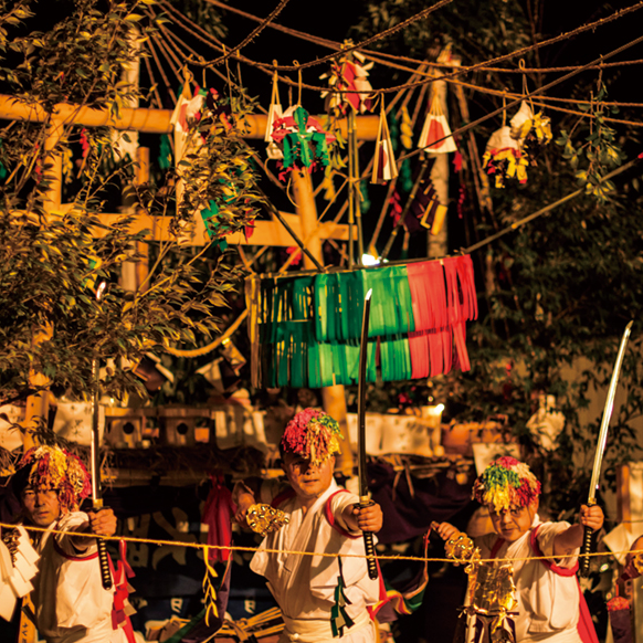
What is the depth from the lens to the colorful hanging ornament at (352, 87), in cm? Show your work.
Opposite edges: (346, 53), (346, 113)
True size parallel to the image plane ≈ 31.5 cm
Size in the image = 113 - 53 = 60 px
Focal length ≈ 1220 px
Depth = focal length · true size / size in the image = 1220 · 31.5 / 60 = 640.5 cm
